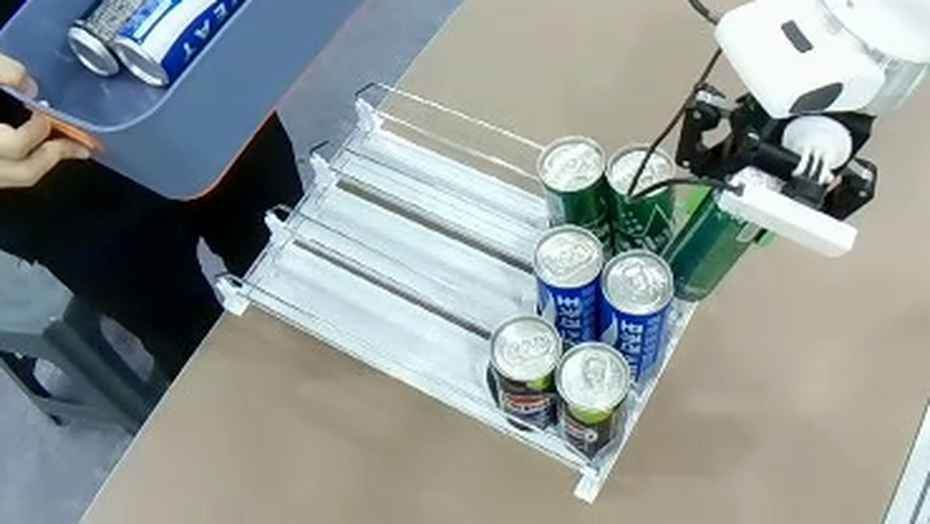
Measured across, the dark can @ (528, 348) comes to 5cm.
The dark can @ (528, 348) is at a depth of 64cm.
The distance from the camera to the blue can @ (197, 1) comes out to 60cm.
